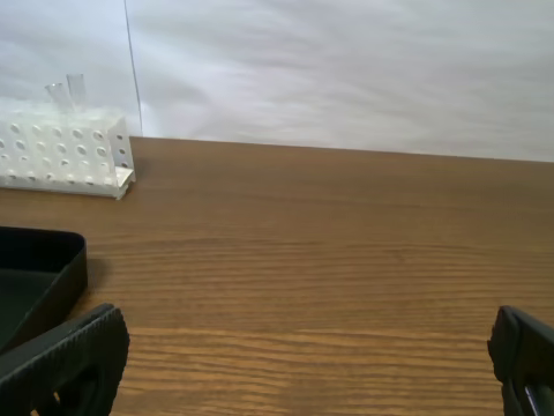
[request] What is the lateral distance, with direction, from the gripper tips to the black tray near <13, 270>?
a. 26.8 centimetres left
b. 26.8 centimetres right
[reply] a. 26.8 centimetres left
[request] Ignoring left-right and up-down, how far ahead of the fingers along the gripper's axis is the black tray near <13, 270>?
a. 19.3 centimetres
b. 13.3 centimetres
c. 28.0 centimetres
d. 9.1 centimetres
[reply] a. 19.3 centimetres
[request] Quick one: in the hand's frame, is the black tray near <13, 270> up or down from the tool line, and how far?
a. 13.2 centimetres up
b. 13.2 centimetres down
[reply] b. 13.2 centimetres down
